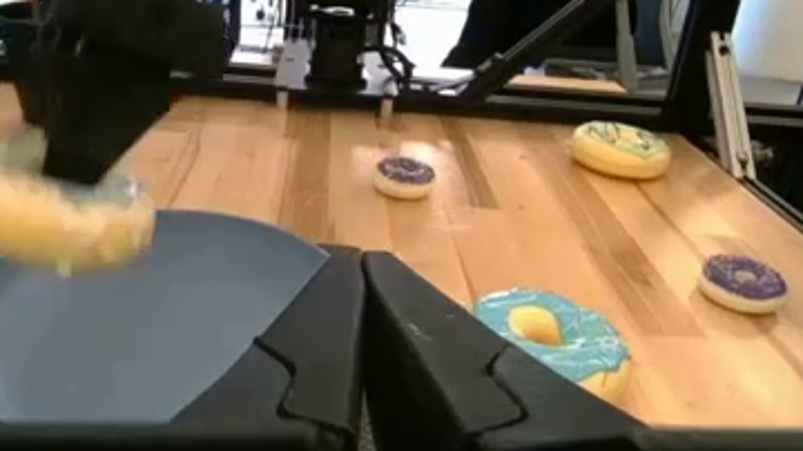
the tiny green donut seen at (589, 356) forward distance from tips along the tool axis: 7.6 inches
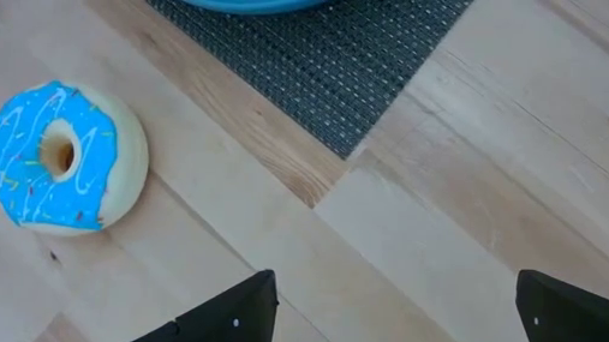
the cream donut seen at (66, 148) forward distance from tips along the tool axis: 4.4 inches
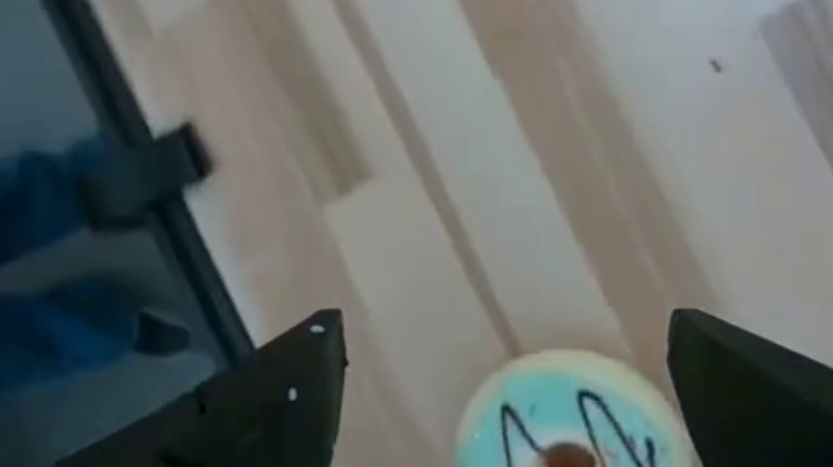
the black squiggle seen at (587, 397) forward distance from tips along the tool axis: 3.3 inches
